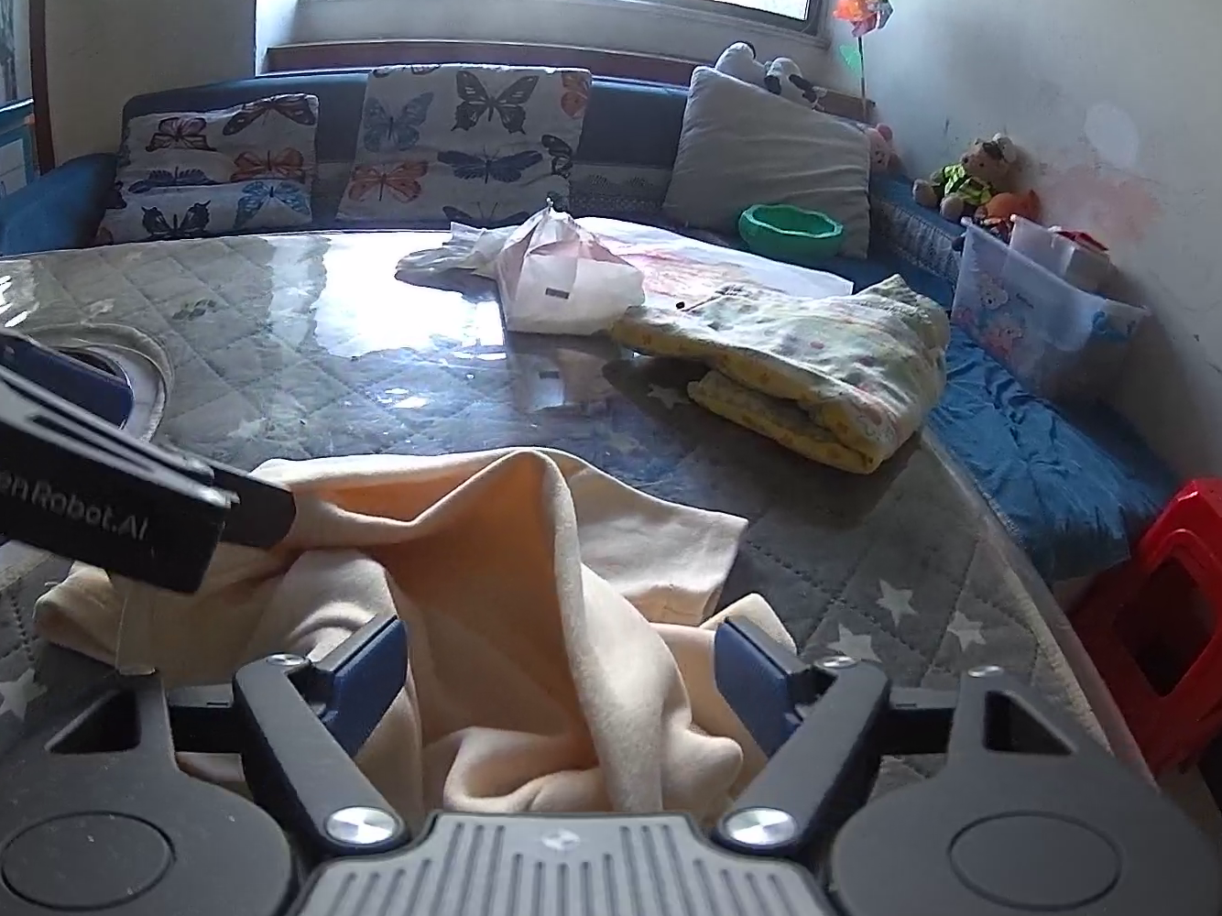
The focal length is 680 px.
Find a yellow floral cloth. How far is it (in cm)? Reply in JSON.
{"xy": [837, 380], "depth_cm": 34.3}
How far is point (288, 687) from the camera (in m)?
0.081
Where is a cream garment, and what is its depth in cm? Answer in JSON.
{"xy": [532, 554], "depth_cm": 20.7}
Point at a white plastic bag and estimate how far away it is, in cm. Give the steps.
Pixel: (558, 277)
Edge pixels: (527, 332), (598, 241)
Size in pixels = √((598 − 527)² + (332 − 241)²) = 115 px
True size ≈ 7.3 cm
Depth = focal length × true size / size in pixels = 680 × 7.3 / 115 = 43.2 cm
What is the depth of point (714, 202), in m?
1.739
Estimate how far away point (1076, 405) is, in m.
1.122
